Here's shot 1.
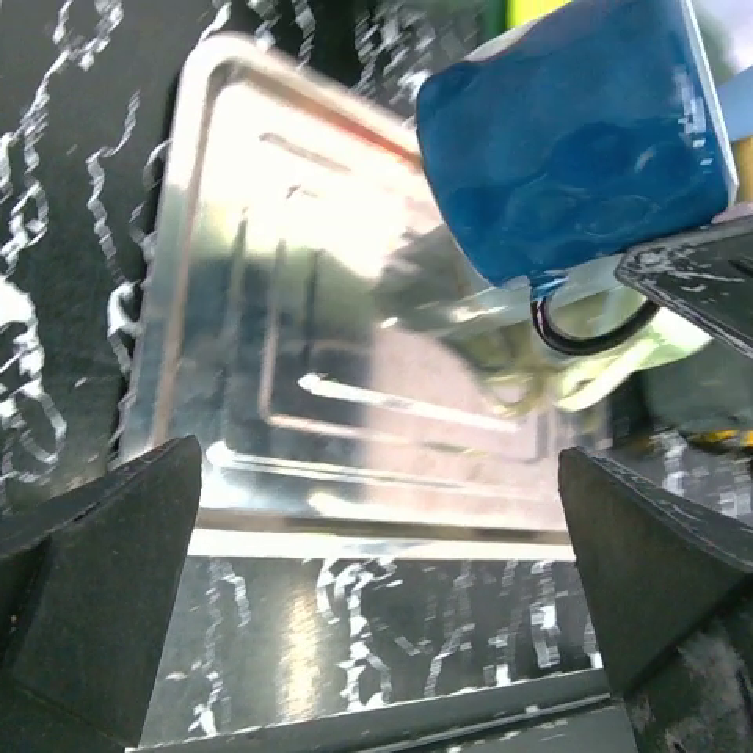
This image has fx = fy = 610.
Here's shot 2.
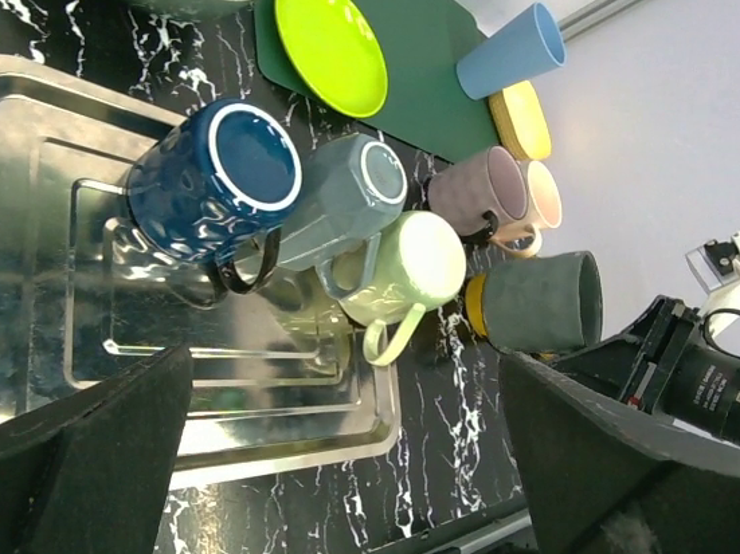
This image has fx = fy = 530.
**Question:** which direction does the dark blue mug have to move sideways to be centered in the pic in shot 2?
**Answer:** right

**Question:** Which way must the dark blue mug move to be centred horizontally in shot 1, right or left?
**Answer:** left

